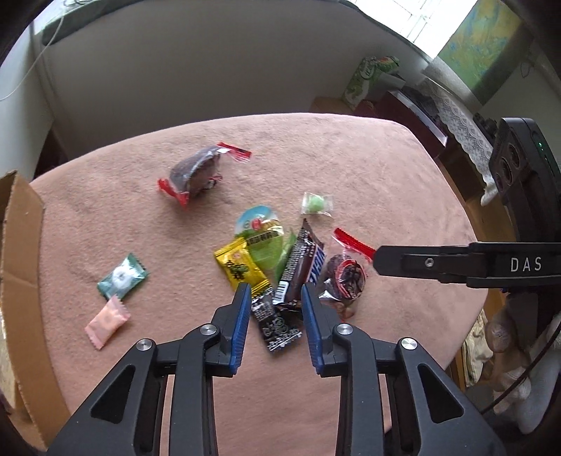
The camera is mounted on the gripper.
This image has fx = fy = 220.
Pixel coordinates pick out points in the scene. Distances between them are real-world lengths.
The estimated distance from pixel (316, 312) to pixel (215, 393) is 11.2 centimetres.
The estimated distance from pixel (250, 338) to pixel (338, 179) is 19.3 centimetres.
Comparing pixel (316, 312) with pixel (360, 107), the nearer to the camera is pixel (316, 312).
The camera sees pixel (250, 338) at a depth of 15.1 centimetres.
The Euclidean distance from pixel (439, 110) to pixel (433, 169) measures 87.0 centimetres.
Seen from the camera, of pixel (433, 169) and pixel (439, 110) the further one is pixel (439, 110).
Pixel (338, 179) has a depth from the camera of 23.9 centimetres.
